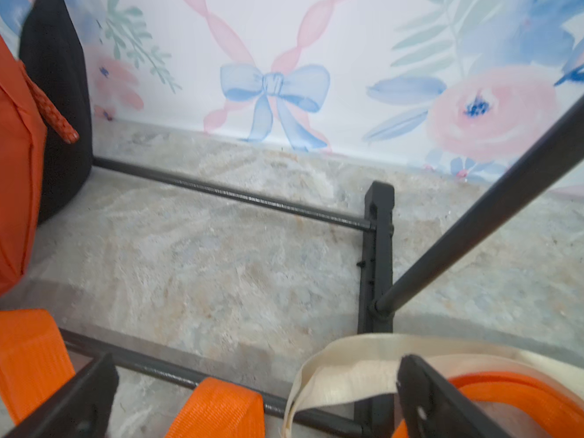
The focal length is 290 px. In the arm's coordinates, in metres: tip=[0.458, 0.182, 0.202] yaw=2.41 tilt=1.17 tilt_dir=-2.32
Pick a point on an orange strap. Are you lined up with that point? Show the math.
Orange strap: pixel (218, 421)
Going straight down, the gripper lands at: (254, 429)
Gap right in the image ≈ -0.026 m
Gap up in the image ≈ 0.002 m
Image right, in the arm's axes = (cos(yaw), sin(yaw)) = (cos(2.41), sin(2.41)) = (-0.744, 0.668)
Image up, in the arm's axes = (-sin(yaw), cos(yaw)) = (-0.668, -0.744)
Move = gap right × image right + gap up × image up = -0.026 × (-0.744, 0.668) + 0.002 × (-0.668, -0.744) = (0.018, -0.019) m
Target = tip + move = (0.458, 0.182) + (0.018, -0.019) = (0.476, 0.163) m
Length of the move = √(0.018² + (-0.019)²) = 0.026 m
Lined up (within 0.02 m)? 0.026 ≥ 0.02, so no
